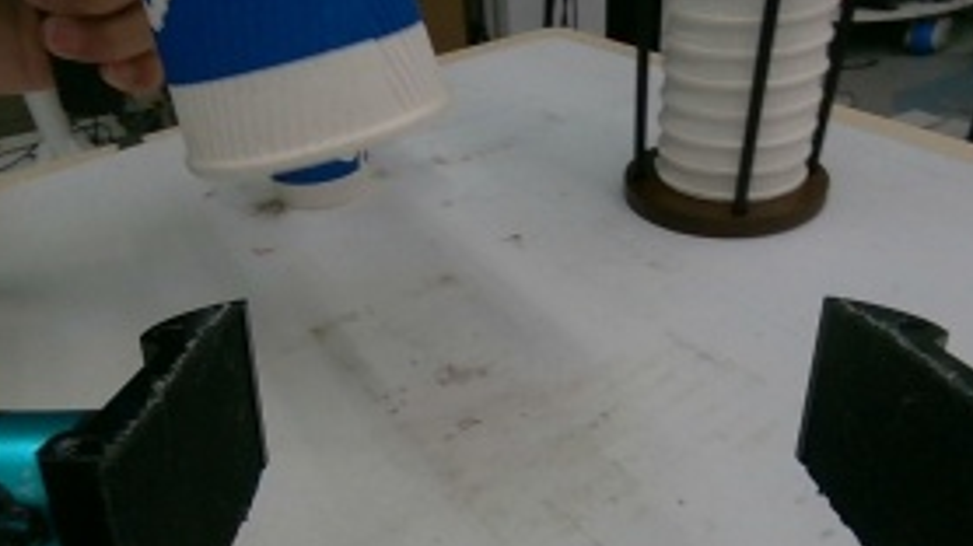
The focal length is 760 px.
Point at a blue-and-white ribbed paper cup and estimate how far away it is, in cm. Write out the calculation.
Position in the image: (295, 47)
Opposite edges: (169, 80), (422, 23)
Apparent size = √((422 − 169)² + (80 − 23)²) = 259 px
Physical size ≈ 6.6 cm
Distance = focal length × physical size ÷ apparent size = 760 × 6.6 ÷ 259 = 19.4 cm
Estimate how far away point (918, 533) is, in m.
0.088
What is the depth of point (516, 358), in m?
0.317
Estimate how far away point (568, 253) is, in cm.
38.0
